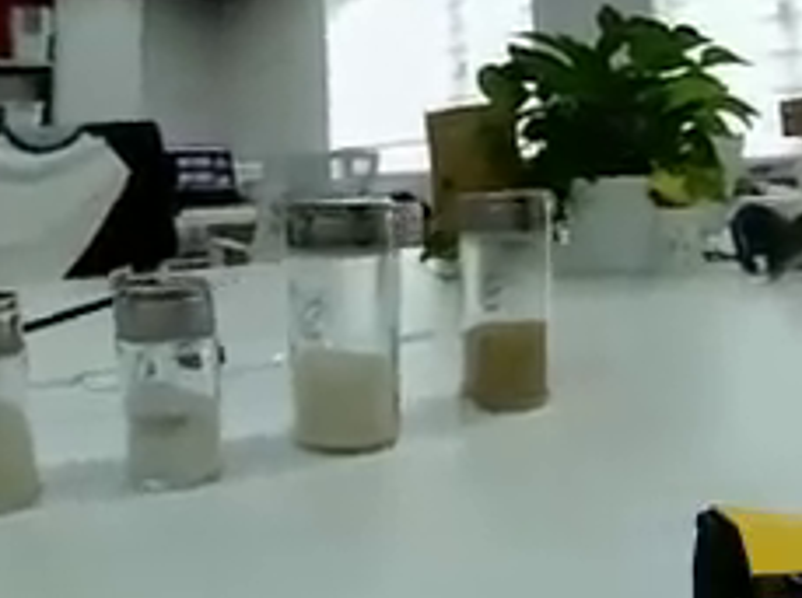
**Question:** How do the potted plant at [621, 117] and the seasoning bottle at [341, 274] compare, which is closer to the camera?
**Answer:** the seasoning bottle

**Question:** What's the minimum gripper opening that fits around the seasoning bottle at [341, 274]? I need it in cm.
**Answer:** approximately 5.0cm

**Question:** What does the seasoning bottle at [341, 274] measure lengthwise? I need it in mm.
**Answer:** approximately 119mm

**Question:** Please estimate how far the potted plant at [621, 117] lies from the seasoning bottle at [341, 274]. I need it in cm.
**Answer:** approximately 70.3cm

